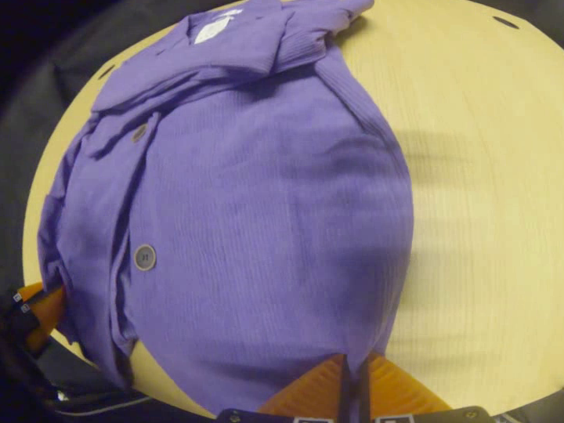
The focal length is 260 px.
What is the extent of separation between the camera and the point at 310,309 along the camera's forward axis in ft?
0.419

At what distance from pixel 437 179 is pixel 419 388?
0.136 meters

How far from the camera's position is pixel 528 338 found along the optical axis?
0.275 feet

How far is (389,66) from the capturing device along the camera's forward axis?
172 mm

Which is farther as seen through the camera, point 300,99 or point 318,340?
point 300,99

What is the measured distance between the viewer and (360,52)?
0.606ft

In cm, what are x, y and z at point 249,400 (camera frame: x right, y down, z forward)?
(-3.4, 13.8, 12.3)

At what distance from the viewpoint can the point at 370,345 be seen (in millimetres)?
114

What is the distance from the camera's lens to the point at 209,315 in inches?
5.58

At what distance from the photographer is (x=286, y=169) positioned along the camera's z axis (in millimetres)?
153

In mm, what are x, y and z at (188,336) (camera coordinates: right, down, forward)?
(-69, 89, 142)

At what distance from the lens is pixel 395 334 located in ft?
0.380

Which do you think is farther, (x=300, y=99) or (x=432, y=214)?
(x=300, y=99)

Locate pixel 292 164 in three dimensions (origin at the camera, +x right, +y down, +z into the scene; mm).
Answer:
(5, -32, 152)

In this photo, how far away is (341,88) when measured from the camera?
15.5cm

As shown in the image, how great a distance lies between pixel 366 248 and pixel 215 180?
109 mm

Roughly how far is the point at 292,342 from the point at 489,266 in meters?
0.131

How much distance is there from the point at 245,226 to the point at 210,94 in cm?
12.9

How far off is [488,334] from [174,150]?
0.875 ft

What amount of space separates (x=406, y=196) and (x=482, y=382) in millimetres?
154

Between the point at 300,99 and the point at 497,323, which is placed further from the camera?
the point at 300,99
